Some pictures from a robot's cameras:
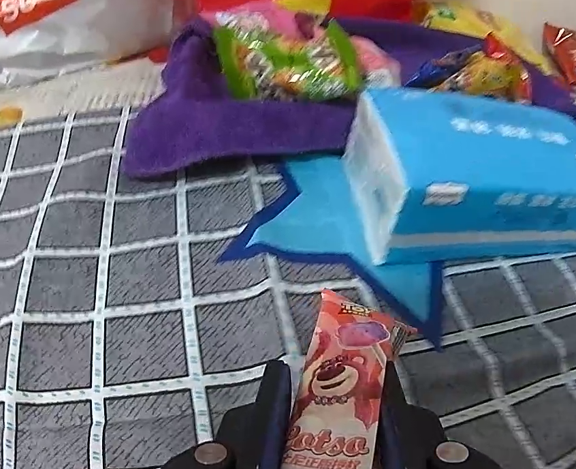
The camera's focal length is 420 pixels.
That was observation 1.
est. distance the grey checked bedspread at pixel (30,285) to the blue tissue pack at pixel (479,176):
220 millimeters.
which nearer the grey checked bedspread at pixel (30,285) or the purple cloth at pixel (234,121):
The grey checked bedspread.
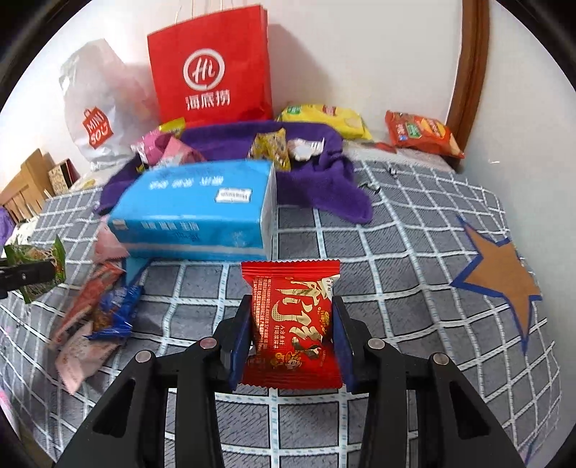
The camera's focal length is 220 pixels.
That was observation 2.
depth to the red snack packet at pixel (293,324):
98 millimeters.
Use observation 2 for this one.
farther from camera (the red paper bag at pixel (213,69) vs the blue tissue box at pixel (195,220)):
The red paper bag.
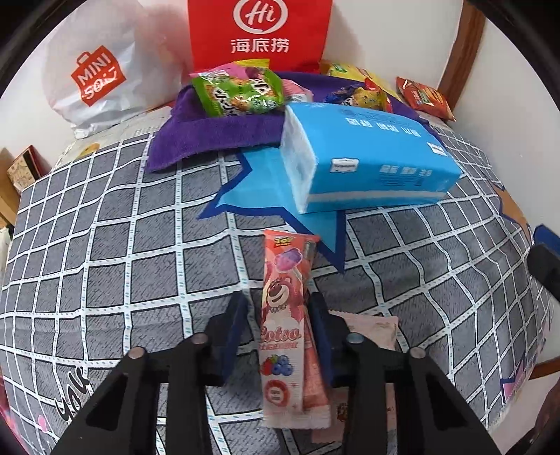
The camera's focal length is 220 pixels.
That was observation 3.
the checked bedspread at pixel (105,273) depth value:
122 millimeters.
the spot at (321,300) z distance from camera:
104 millimeters.
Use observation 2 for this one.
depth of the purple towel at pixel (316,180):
219 millimeters.
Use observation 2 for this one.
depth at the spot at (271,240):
188 millimeters.
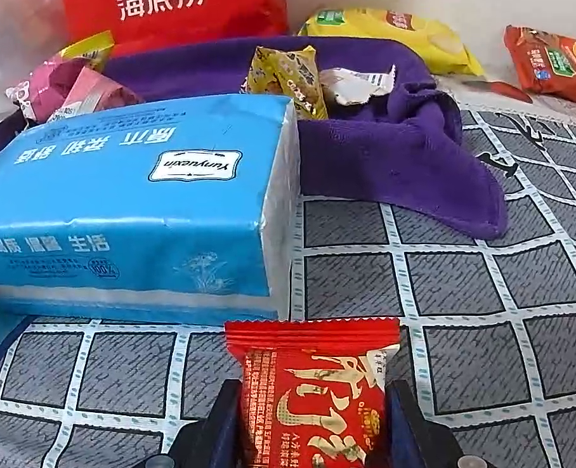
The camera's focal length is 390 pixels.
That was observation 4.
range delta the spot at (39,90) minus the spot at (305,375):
127 millimeters.
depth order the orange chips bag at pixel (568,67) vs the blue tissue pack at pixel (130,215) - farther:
The orange chips bag.
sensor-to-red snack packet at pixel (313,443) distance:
89 millimeters.
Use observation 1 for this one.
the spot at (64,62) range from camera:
349 millimeters.
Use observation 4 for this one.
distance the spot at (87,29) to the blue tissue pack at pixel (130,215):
365 millimeters.
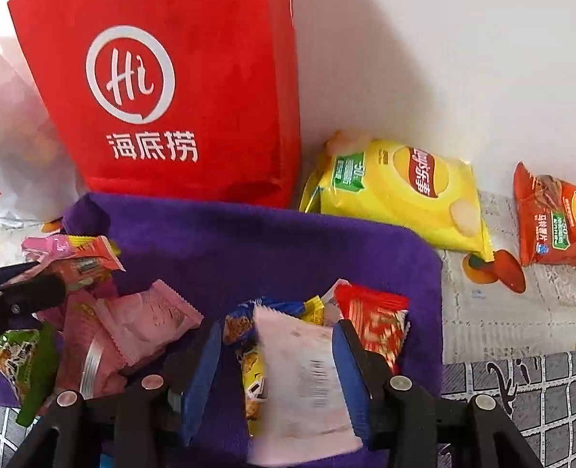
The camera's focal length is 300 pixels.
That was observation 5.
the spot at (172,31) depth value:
140 millimeters.
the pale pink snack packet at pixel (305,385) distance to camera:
127 millimeters.
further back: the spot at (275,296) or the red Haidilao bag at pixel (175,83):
The spot at (275,296).
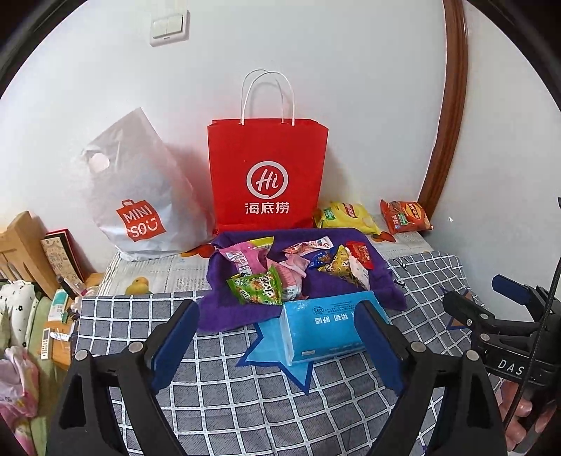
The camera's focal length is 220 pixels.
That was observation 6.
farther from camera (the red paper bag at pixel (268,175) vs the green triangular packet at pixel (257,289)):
The red paper bag.
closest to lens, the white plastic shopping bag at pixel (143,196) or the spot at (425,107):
The white plastic shopping bag at pixel (143,196).
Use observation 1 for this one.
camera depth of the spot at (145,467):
127 millimeters.
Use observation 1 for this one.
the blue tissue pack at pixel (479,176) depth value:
171 millimeters.
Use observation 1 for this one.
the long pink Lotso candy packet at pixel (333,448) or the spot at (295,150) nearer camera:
The long pink Lotso candy packet at pixel (333,448).
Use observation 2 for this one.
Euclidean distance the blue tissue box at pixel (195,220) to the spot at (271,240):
67 millimeters.
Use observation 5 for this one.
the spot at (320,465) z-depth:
138 millimeters.
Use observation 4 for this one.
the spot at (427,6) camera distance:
394 millimeters.
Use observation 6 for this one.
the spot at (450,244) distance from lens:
558 millimeters.
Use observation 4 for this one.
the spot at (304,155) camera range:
184 millimeters.
